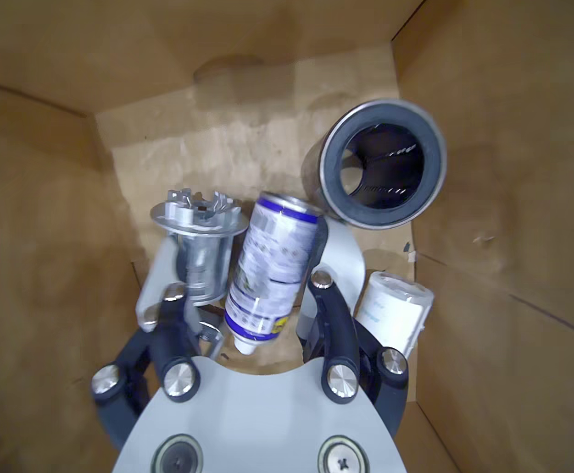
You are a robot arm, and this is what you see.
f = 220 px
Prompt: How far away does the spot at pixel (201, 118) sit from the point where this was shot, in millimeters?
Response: approximately 146 millimeters

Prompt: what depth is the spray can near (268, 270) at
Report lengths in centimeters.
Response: approximately 12.4 centimeters

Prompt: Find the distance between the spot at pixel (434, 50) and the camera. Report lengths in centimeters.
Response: approximately 10.5 centimeters

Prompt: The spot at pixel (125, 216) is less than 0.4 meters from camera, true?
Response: yes

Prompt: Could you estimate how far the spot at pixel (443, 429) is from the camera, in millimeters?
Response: approximately 161 millimeters

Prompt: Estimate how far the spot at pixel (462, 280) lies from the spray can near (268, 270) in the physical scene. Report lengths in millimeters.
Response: approximately 108 millimeters

